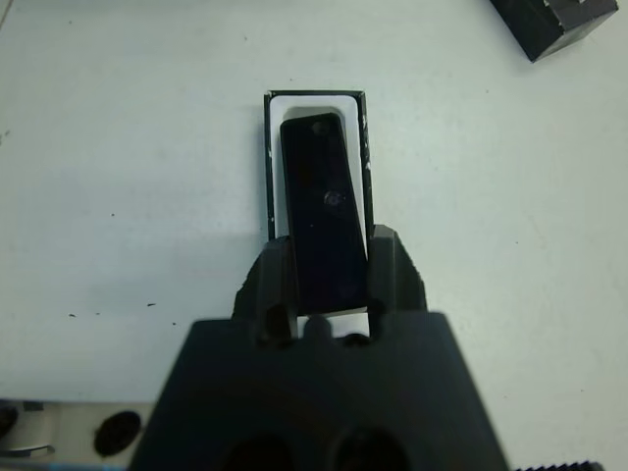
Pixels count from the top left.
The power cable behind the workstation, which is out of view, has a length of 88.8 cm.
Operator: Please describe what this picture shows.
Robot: A dark gripper holds a glossy black rectangular object tilted over an open, white-lined box with black edges on a pale surface, with part of another dark object in the upper right corner.
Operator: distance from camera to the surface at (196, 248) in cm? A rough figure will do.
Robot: approx. 15 cm
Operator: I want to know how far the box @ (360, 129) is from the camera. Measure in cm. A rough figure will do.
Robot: approx. 14 cm
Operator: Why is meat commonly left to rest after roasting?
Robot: Resting allows the juices to redistribute, so that less liquid is lost when the meat is carved.
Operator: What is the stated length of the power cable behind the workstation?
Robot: The power cable's stated length is 88.8 cm.
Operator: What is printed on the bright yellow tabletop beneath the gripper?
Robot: The tabletop is not yellow but whitish, and no printing is visible on it.
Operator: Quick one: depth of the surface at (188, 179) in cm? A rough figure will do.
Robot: approx. 15 cm
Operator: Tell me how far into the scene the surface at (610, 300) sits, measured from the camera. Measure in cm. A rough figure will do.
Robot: approx. 17 cm
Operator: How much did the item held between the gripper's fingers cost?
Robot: The photo cannot show that.
